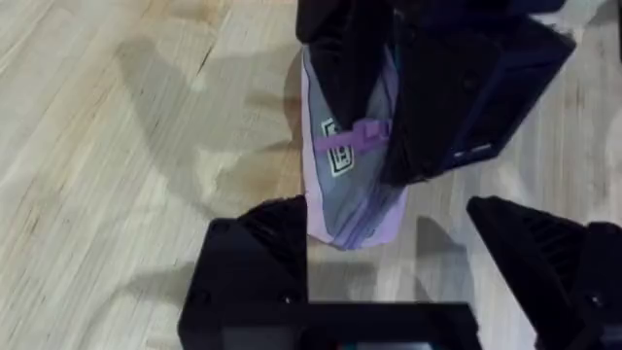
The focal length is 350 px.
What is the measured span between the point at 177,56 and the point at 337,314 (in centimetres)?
26.7

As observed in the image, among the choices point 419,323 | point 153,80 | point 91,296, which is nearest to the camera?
point 419,323

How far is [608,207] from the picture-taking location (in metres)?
0.300

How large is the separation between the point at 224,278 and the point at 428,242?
0.185 meters

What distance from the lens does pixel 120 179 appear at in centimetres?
25.8

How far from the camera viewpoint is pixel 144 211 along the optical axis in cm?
25.2

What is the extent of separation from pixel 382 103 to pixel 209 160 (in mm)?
141

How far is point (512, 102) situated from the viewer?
0.125 metres

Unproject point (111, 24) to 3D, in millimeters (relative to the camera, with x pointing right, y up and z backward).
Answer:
(-167, 130, -300)

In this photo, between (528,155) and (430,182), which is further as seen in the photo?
(528,155)

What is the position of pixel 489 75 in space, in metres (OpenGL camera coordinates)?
(0.056, 0.032, -0.109)

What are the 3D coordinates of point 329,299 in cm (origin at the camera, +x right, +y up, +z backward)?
(1.5, -8.5, -24.8)

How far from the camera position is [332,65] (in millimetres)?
189

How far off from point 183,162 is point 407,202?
176mm

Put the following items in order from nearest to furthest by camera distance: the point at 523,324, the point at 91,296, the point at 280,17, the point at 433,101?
the point at 433,101
the point at 91,296
the point at 523,324
the point at 280,17

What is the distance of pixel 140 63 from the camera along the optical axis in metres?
0.291

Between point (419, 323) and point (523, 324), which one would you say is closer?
point (419, 323)

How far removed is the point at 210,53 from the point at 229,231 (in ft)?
0.663

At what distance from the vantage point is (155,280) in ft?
0.781

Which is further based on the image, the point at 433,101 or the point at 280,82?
the point at 280,82

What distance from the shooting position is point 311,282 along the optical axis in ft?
0.820

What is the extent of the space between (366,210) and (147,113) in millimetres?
188

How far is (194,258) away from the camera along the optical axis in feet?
0.806
